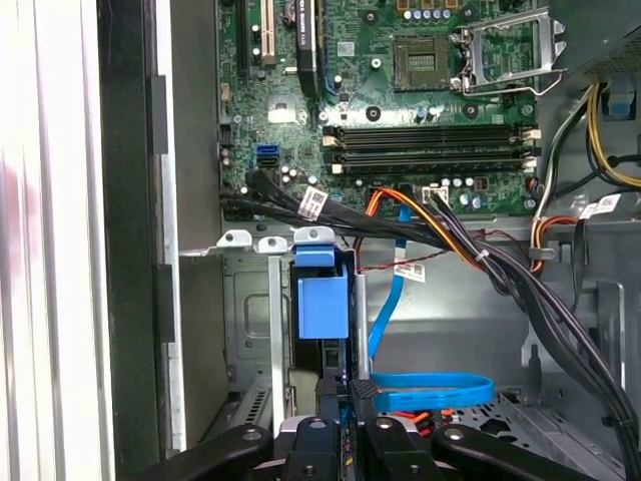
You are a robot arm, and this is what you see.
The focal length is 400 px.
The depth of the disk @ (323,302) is 0.170 m.
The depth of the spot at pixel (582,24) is 0.258 m.
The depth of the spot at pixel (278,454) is 0.107 m.
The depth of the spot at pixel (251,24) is 0.303 m.
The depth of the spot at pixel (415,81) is 0.306 m.
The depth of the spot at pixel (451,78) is 0.305 m.
